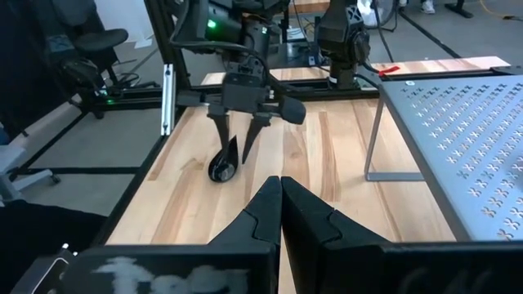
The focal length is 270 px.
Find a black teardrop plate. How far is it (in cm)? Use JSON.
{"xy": [222, 166], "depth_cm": 41.4}
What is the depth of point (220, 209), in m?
0.380
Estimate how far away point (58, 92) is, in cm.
264.5
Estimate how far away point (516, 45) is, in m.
2.526
